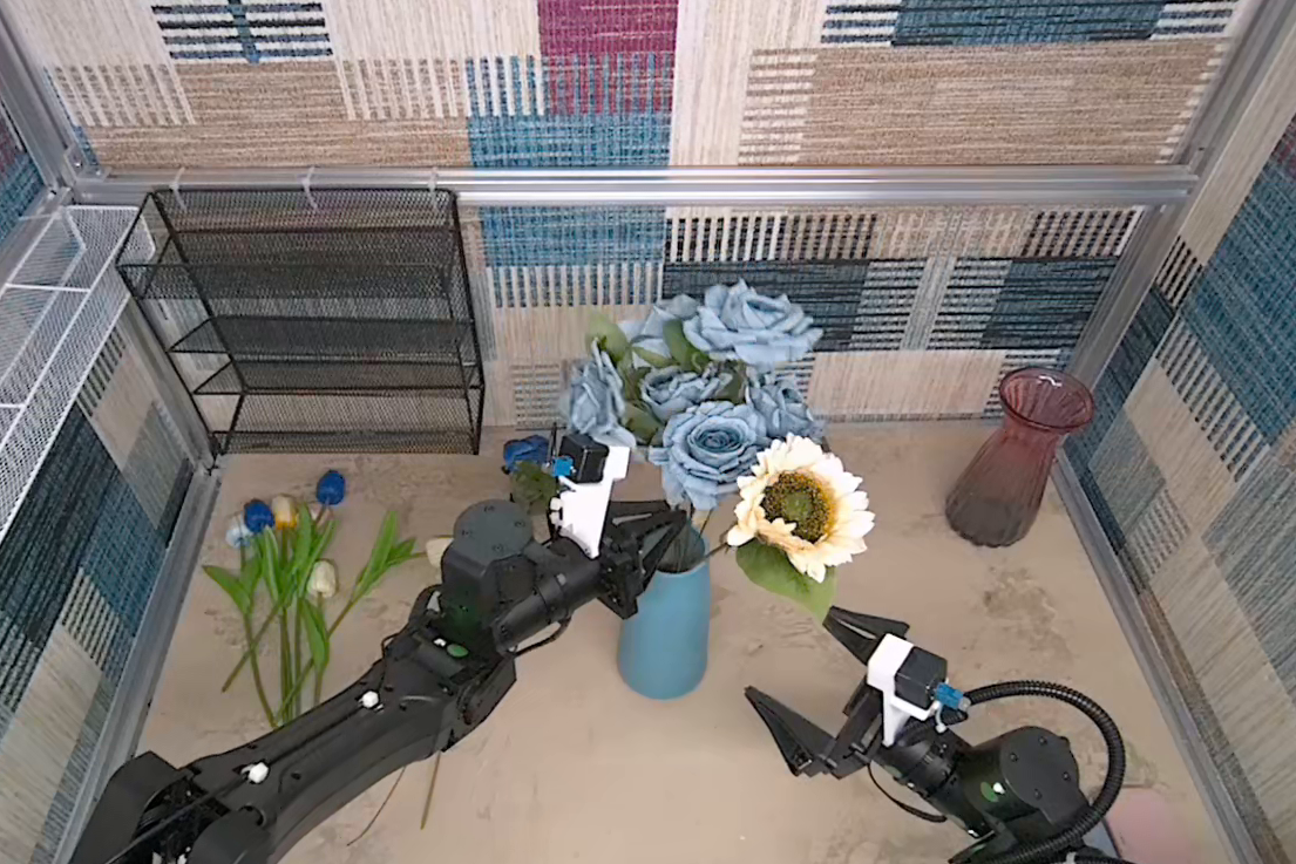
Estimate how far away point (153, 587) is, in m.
1.130
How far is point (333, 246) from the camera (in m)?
1.047
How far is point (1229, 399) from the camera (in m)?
0.947
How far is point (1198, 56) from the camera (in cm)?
90.7
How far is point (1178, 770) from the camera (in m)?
0.929
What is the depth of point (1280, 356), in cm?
87.5
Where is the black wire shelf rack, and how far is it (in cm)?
(291, 320), 112.2 cm
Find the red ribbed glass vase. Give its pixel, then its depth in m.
(996, 495), 1.050 m
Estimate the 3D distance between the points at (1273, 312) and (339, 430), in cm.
109.8
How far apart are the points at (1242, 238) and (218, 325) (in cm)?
115.1
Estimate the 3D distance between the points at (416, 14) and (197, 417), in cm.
61.9
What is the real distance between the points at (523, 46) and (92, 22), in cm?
40.9
